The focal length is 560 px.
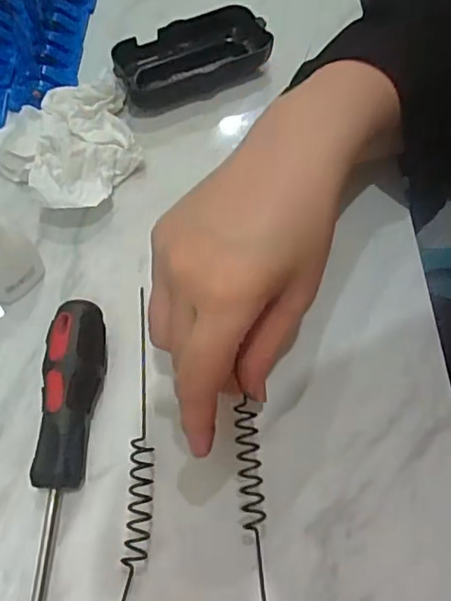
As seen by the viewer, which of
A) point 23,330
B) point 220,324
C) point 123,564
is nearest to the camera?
point 220,324

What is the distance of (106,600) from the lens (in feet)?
0.84

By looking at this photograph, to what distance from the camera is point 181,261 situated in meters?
0.24

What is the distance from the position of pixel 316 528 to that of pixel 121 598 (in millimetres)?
98

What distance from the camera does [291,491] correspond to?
28.5cm

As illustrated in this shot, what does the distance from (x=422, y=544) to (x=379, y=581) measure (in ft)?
0.09

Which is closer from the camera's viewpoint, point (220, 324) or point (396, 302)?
point (220, 324)

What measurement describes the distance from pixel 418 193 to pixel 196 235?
0.774ft

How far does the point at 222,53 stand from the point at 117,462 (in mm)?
296

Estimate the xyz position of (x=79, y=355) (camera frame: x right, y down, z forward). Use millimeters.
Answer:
(-74, 28, 286)

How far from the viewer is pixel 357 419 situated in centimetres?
30.1

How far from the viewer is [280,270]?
0.23 metres

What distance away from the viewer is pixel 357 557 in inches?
10.67

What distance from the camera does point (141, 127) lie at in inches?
15.12

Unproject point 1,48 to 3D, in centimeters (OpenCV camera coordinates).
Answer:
(-16.1, -18.1, 40.2)

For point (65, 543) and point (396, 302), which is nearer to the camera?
point (65, 543)

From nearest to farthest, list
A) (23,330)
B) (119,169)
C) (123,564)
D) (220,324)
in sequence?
1. (220,324)
2. (123,564)
3. (23,330)
4. (119,169)

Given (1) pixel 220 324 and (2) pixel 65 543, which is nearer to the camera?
(1) pixel 220 324

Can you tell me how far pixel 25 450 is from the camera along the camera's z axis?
0.29 m

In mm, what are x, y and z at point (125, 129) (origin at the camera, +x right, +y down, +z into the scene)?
(-65, -112, 365)

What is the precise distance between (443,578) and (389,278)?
0.17m

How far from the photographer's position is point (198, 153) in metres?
0.38

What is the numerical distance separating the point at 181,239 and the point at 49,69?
22.4 cm
